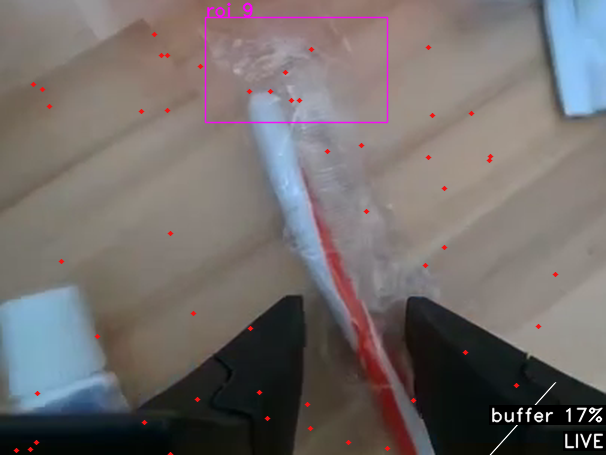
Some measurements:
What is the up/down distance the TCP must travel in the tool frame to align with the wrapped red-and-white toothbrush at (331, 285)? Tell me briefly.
You need 9 mm up.

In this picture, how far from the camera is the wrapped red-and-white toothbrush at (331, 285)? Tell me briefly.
I'd estimate 107 mm.

